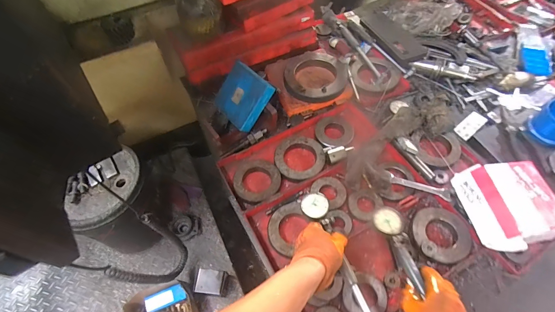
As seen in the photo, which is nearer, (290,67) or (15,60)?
(15,60)

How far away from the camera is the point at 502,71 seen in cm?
89.4

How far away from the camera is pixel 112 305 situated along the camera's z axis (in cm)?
115.1

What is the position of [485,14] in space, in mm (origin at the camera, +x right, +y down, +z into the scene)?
(705, -479, 1035)

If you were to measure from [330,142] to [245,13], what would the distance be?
382 mm

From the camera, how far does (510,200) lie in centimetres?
57.6

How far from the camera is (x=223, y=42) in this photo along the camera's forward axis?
2.521ft

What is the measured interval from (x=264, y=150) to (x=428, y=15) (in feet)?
2.277

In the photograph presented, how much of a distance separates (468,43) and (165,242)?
4.220 feet

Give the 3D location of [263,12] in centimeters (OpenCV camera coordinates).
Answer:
(-3.5, -36.7, 78.1)

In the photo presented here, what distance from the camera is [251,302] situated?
38.0 cm

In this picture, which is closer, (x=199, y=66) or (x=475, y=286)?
(x=475, y=286)

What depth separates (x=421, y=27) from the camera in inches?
37.22

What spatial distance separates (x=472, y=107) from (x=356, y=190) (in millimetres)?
435

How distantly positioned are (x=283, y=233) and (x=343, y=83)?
0.429 metres

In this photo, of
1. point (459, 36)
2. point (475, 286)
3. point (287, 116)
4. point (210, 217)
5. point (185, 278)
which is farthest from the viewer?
point (210, 217)

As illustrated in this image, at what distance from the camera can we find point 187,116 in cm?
137.9

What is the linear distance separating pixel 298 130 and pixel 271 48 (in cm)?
25.3

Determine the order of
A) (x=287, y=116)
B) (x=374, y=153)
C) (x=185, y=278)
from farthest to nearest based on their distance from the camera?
(x=185, y=278) → (x=287, y=116) → (x=374, y=153)

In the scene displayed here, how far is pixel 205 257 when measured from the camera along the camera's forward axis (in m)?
1.204

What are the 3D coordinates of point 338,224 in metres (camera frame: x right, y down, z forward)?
(0.128, 0.145, 0.644)

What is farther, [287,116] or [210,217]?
[210,217]

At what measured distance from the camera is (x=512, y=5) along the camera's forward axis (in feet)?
3.466
